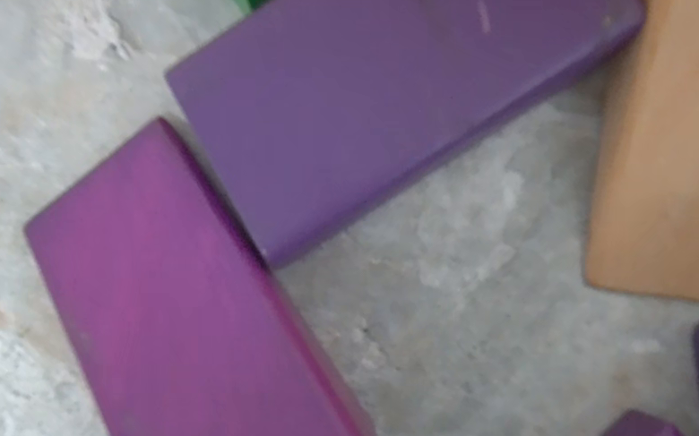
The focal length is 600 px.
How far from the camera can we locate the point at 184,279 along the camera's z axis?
0.249 feet

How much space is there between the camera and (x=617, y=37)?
0.08m

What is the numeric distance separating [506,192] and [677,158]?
0.02 m

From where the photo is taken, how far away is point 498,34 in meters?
0.08

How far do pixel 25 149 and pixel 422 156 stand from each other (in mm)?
59

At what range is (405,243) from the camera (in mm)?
86

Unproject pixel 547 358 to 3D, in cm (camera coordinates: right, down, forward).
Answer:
(2.8, 1.9, 8.3)

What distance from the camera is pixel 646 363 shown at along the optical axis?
0.272ft

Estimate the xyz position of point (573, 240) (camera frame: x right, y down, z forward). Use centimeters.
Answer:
(3.1, 0.3, 8.6)

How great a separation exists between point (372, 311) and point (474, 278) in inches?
0.59

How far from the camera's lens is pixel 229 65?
0.256 feet

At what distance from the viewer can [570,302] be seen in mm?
84

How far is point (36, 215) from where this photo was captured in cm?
8.2

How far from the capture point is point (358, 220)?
79mm

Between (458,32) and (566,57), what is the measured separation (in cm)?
1.3

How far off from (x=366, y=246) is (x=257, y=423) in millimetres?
29

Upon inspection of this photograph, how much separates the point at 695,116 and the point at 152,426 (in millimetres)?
76

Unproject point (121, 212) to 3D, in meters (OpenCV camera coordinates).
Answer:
(-0.029, 0.000, 0.079)
